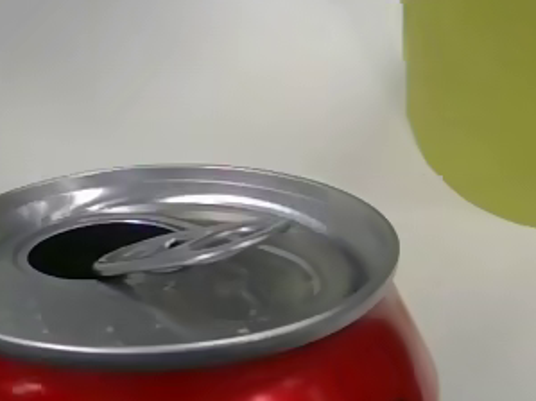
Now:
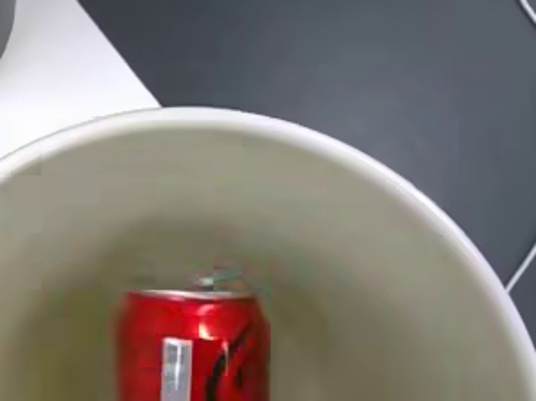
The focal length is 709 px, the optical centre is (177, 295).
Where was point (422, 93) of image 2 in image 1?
out of view
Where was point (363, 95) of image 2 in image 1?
out of view
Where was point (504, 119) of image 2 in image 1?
out of view
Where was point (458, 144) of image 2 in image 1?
out of view
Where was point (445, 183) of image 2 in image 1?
out of view
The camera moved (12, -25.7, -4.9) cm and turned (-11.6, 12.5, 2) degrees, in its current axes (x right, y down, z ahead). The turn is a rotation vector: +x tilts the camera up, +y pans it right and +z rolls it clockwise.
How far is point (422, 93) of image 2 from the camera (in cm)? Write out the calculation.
Match in image 1: out of view, so can't triangulate
Estimated depth ~ 48.5 cm
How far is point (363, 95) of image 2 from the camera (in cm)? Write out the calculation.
Match in image 1: out of view, so can't triangulate
Estimated depth ~ 48.2 cm
